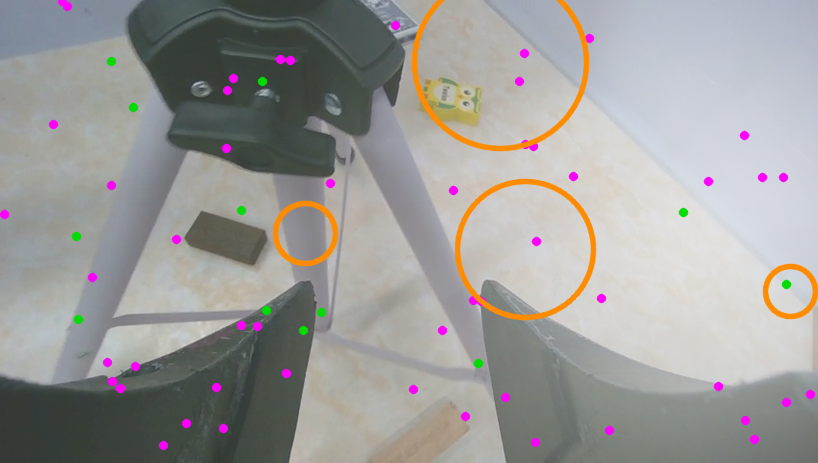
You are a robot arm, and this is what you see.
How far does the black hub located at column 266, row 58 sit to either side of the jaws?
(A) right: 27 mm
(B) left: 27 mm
B
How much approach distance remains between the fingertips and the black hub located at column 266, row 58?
6 mm
